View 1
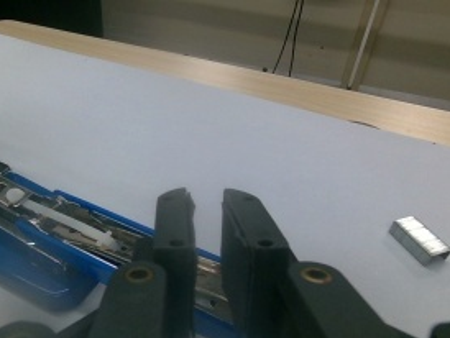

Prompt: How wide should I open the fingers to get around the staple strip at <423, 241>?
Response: 0.015m

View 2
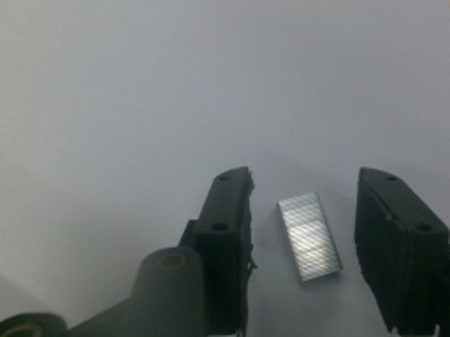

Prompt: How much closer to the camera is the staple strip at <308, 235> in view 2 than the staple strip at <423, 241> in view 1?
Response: 0.058m

